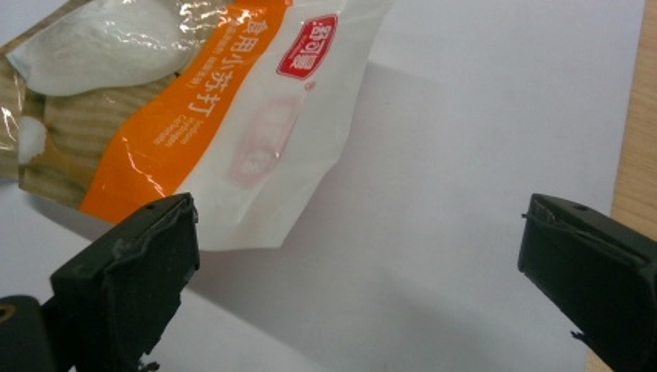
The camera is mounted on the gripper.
the point at (636, 140) distance to camera (centimetres) ... 17.2
the bag at (146, 99) distance from viewpoint (centimetres) ... 15.0
camera proximity the point at (157, 254) vs the point at (99, 189) ... point at (157, 254)
camera depth of the point at (107, 103) (centimetres) ... 14.6
the point at (99, 70) distance to camera (centimetres) ... 15.4
